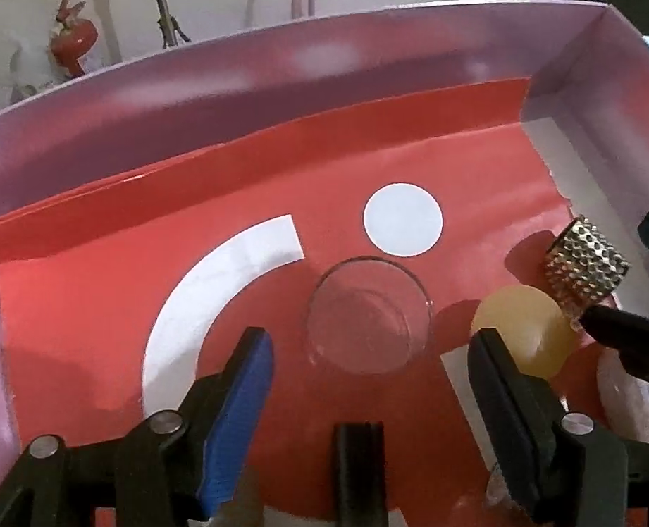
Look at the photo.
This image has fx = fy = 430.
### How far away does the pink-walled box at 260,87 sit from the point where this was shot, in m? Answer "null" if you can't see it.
0.15

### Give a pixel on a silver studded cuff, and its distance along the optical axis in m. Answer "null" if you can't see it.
588,263, 0.14 m

